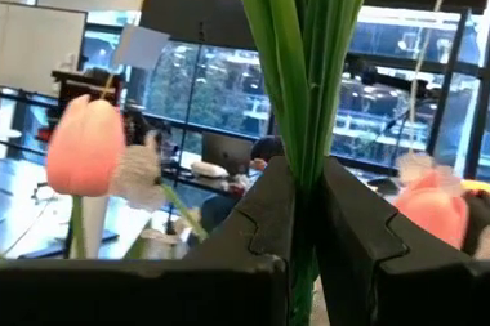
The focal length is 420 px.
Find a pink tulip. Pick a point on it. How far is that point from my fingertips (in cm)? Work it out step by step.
Where the fingertips would meet: at (306, 176), depth ≈ 11.0 cm
Pink tulip: at (88, 144), depth ≈ 19.0 cm
Ahead = object depth - fingertip depth = 19.0 - 11.0 = 8.0 cm
Right of the fingertips ≈ -9.2 cm
Down from the fingertips ≈ 0.0 cm
Distance = √(ahead² + right² + down²) = √(8.0² + (-9.2)² + 0.0²) = 12.2 cm
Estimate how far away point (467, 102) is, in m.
3.09
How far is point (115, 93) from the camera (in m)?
2.23
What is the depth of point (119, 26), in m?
3.97
